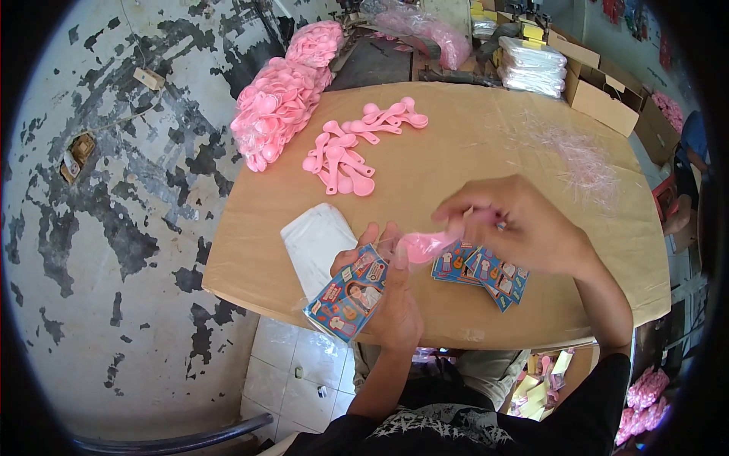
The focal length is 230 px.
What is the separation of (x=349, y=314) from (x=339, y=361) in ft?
3.421

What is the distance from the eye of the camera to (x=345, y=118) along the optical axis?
1.690 feet

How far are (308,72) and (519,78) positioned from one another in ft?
1.933

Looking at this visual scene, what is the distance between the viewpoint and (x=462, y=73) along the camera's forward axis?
518 mm

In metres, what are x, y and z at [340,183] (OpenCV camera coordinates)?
(-0.036, -0.074, 0.424)

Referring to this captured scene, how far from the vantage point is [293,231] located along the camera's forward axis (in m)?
0.387

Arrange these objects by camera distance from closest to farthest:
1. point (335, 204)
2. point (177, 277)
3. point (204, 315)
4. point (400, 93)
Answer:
point (335, 204), point (400, 93), point (177, 277), point (204, 315)

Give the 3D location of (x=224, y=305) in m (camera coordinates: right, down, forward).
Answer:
(-0.720, 0.431, 1.033)

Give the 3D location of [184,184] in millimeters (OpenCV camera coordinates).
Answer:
(-758, -170, 787)

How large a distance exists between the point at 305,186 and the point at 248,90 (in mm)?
283

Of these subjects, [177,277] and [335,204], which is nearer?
[335,204]

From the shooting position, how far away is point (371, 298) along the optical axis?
230 mm

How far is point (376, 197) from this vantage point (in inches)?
15.31

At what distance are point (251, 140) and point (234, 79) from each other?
89.1cm

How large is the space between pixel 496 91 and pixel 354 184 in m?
0.484

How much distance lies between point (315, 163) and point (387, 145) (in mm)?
152

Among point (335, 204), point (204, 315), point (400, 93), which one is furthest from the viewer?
point (204, 315)

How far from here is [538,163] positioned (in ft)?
1.098

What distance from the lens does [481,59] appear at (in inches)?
18.62

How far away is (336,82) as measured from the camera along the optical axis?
25.56 inches

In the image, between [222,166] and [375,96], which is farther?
[222,166]

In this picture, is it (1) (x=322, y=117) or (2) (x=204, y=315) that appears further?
(2) (x=204, y=315)

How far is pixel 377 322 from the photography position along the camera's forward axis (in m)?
0.222
